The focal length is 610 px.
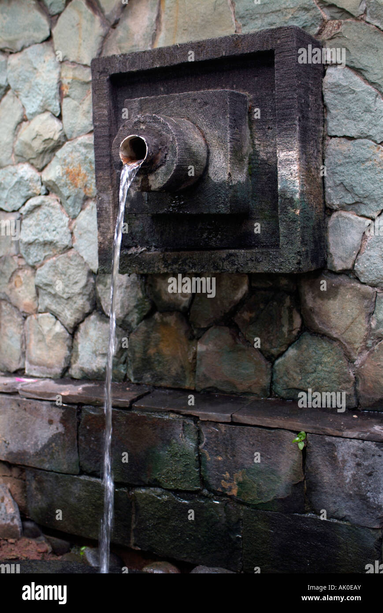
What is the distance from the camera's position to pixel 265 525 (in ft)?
8.95

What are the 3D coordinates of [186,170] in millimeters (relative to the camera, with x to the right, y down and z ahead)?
(-19, -527, 2371)

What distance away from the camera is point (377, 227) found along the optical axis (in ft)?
8.75

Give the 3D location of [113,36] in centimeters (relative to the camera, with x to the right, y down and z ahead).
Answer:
(-41, -144, 326)

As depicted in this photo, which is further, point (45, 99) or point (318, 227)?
point (45, 99)

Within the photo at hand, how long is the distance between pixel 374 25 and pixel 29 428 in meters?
2.62

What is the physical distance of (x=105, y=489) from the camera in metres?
3.12

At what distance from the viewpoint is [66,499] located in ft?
10.8

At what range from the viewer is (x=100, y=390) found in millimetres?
3277

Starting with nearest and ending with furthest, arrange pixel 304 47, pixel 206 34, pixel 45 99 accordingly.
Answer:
pixel 304 47, pixel 206 34, pixel 45 99

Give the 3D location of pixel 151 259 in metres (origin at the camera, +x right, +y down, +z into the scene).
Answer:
(-0.18, -0.21, 2.75)

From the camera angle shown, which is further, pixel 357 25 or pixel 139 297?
pixel 139 297

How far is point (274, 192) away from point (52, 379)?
179cm

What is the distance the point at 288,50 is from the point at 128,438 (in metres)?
1.91

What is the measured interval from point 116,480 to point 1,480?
0.82m

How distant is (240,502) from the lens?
2.80m

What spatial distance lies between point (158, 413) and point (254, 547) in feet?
2.46

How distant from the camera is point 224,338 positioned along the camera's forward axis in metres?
3.03

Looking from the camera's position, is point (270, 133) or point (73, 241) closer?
point (270, 133)

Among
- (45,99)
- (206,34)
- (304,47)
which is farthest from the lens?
(45,99)

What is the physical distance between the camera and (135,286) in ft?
10.8

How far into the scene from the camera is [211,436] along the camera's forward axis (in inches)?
111

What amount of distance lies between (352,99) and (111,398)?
1794 mm
